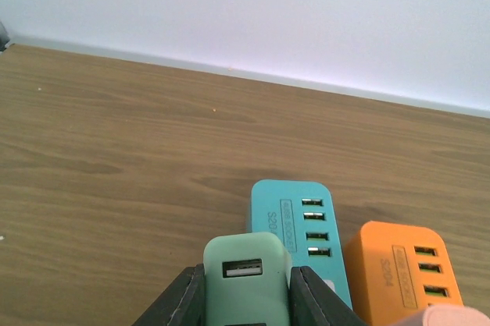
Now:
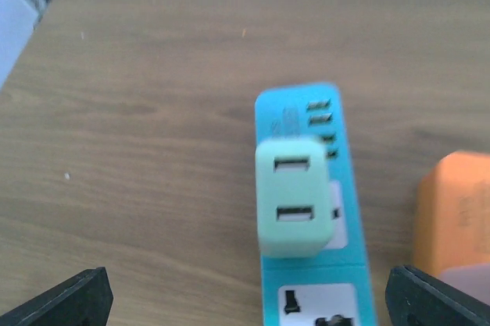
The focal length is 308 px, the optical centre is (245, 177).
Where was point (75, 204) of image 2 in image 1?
[7, 273]
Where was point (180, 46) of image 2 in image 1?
[150, 113]
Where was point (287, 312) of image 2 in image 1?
out of view
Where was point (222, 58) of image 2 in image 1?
[194, 129]
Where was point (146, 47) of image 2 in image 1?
[114, 109]
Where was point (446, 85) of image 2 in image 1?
[388, 171]
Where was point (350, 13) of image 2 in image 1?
[306, 107]
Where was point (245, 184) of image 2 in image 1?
hidden
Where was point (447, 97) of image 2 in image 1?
[390, 181]
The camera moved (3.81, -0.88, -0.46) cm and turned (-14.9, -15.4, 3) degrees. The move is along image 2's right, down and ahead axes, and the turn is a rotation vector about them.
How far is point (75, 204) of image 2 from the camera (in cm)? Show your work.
Same point in image 1: (7, 273)
Lens distortion: small
Without the rotation = (7, 273) rotated by (14.9, 15.4, -3) degrees = (128, 190)
Shift in x = 128 - 75 = 53 px
Pixels from centre = 128 - 245 = -117 px
Depth = (focal length * move right - pixels from centre * move ahead) / shift = (308 * 3.81 - (-117) * (-0.46)) / 53 = (1173.48 - 53.82) / 53 = 1119.66 / 53 = 21.1 cm
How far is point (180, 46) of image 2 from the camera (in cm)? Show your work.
Same point in image 1: (150, 113)
Lens distortion: small
Without the rotation = (150, 113) rotated by (14.9, 15.4, -3) degrees = (226, 31)
Shift in x = 226 - 180 = 46 px
Pixels from centre = 226 - 245 = -19 px
Depth = (focal length * move right - pixels from centre * move ahead) / shift = (308 * 3.81 - (-19) * (-0.46)) / 46 = (1173.48 - 8.74) / 46 = 1164.74 / 46 = 25.3 cm
